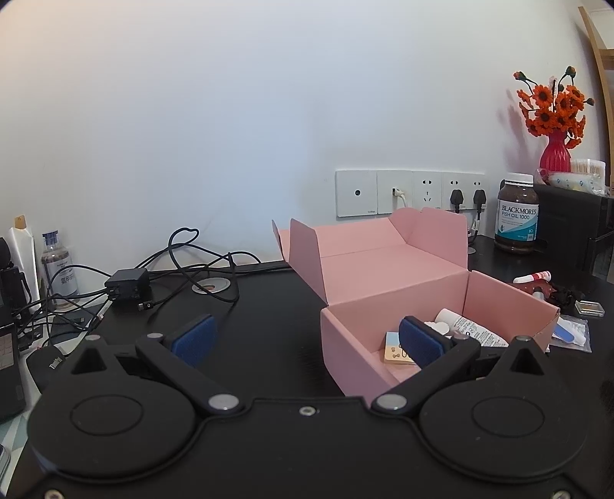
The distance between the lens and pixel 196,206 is 0.481m.
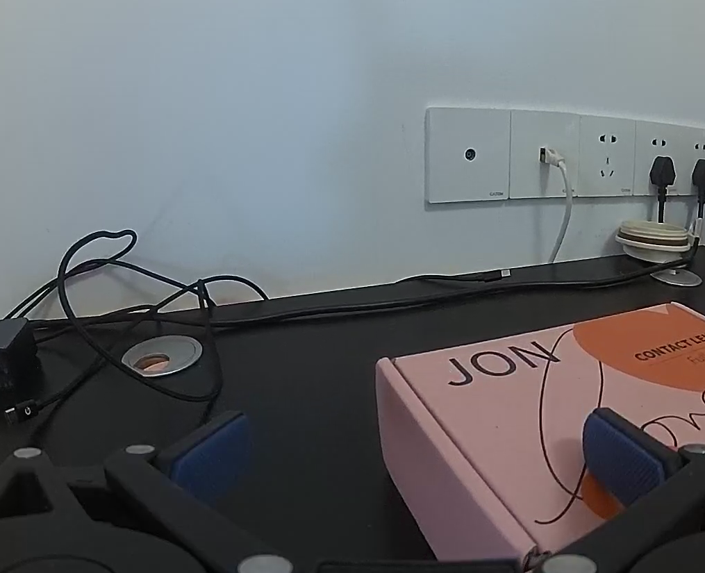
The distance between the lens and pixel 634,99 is 0.502m.
